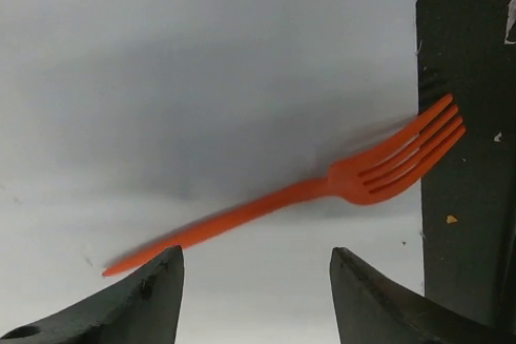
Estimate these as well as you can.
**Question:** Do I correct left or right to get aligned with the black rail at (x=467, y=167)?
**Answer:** right

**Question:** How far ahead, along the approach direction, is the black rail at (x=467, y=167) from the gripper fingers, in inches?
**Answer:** 0.9 inches

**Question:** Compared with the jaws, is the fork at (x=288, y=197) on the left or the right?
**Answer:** right

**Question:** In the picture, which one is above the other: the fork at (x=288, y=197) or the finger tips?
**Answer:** the fork at (x=288, y=197)

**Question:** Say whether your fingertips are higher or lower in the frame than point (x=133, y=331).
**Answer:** higher

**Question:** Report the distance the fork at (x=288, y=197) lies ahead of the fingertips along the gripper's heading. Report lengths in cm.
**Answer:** 2.3 centimeters

